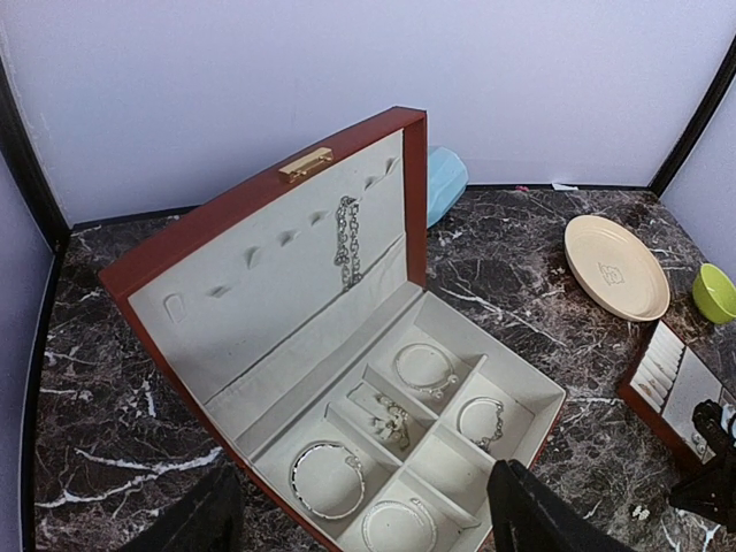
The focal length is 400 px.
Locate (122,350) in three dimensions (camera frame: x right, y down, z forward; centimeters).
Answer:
(-24.1, 7.4, 34.9)

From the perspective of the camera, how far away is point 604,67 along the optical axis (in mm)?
478

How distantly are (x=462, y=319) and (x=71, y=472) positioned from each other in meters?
0.395

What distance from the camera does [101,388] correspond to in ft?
1.049

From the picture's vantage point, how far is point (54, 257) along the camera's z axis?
44.6cm

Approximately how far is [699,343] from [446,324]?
0.460 meters

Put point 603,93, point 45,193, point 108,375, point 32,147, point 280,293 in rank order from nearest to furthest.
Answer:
point 280,293 → point 108,375 → point 32,147 → point 45,193 → point 603,93

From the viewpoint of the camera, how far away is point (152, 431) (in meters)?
0.305

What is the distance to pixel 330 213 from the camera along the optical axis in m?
0.253

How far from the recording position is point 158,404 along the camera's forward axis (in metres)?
0.323

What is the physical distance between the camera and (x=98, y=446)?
0.932 ft

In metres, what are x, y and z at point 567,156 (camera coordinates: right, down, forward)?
(0.376, -0.217, 0.619)

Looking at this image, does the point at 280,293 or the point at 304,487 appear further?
the point at 304,487

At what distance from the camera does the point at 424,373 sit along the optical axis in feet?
1.232

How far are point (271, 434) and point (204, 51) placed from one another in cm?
37.9

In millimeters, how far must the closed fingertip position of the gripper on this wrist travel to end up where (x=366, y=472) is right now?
242

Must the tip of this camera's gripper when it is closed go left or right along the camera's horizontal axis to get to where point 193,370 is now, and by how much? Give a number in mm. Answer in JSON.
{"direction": "left", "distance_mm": 96}

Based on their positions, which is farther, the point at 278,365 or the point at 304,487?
the point at 304,487

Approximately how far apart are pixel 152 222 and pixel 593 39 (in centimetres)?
67.5

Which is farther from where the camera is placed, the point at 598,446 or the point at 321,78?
the point at 321,78

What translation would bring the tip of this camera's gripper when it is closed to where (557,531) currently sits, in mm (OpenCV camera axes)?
(36, -5, -34)

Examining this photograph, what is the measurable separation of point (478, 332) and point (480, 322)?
0.273ft

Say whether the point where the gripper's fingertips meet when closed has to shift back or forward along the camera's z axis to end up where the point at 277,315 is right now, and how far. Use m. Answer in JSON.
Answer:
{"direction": "forward", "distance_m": 0.158}

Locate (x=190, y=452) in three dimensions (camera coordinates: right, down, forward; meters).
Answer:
(-0.147, 0.153, 0.301)

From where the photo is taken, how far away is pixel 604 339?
433 millimetres

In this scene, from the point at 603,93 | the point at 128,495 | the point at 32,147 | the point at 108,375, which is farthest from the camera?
the point at 603,93

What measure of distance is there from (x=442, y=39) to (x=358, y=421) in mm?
431
